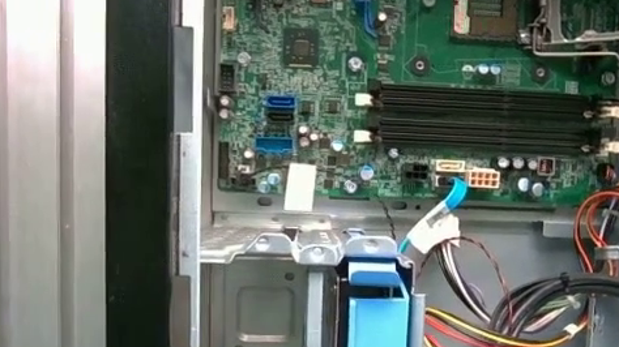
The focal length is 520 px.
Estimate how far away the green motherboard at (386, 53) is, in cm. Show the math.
Actual span ≈ 24.1 cm
Endpoints: (221, 50), (613, 58)
Apparent span = √((613 - 221)² + (58 - 50)²) = 392 px
Distance = focal length · actual span / apparent span = 520 · 24.1 / 392 = 32.0 cm
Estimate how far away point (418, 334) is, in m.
0.190
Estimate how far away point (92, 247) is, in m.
0.329
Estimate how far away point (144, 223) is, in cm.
15.5
